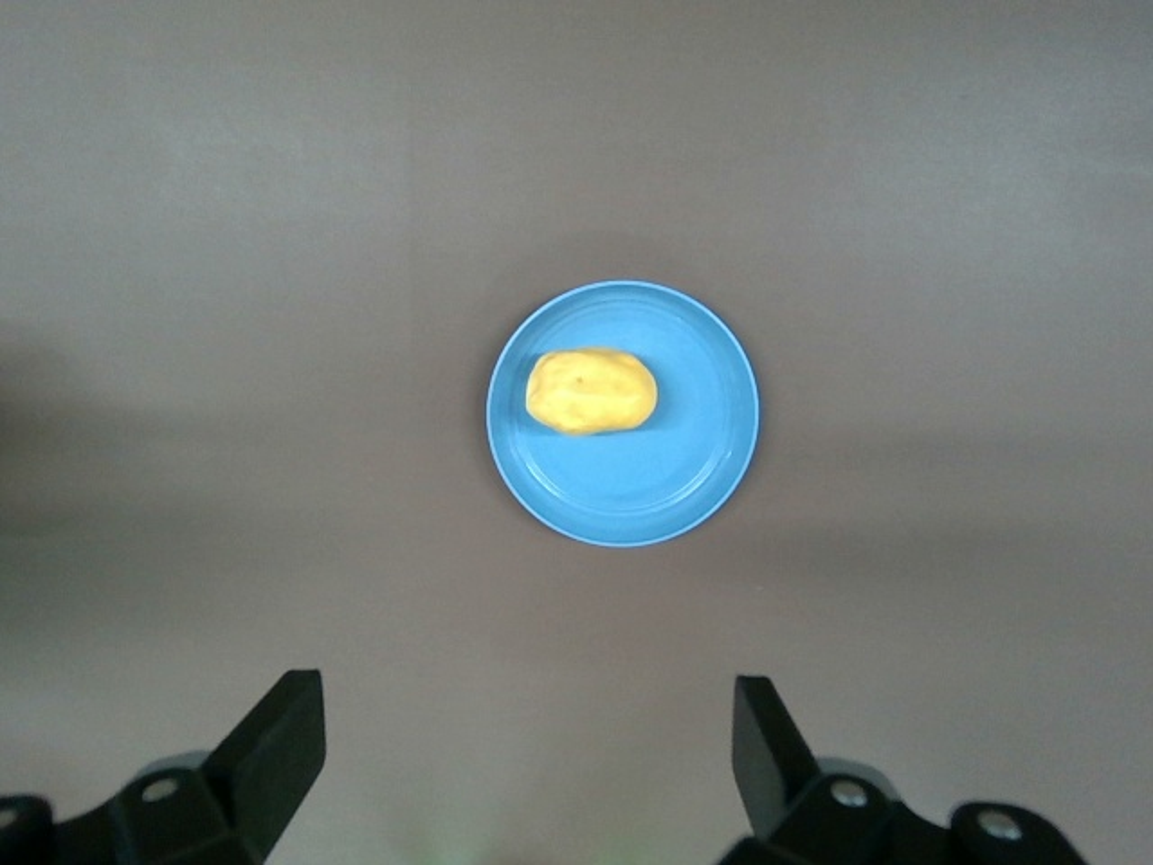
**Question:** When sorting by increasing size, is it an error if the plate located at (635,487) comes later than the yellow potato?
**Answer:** no

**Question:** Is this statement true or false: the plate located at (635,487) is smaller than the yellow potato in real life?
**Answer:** false

